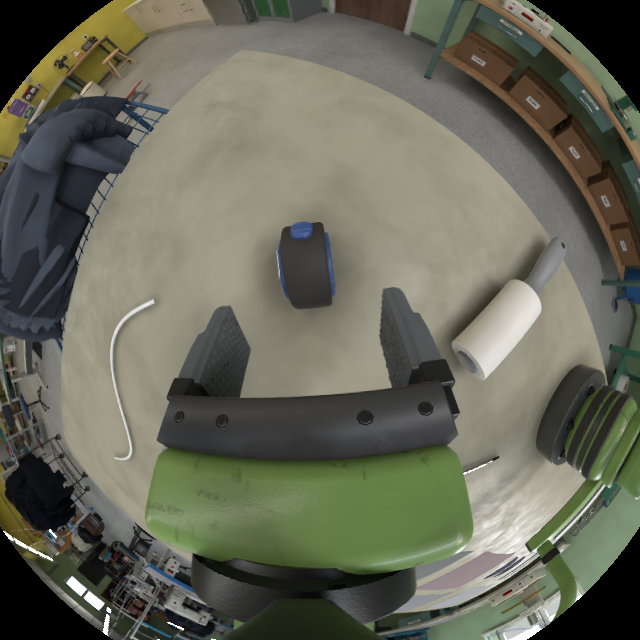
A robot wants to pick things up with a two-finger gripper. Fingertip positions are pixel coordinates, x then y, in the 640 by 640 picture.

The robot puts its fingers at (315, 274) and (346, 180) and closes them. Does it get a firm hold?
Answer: No

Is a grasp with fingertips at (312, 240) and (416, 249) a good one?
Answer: No

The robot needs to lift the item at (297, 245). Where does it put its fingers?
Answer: [[271, 271], [346, 263]]

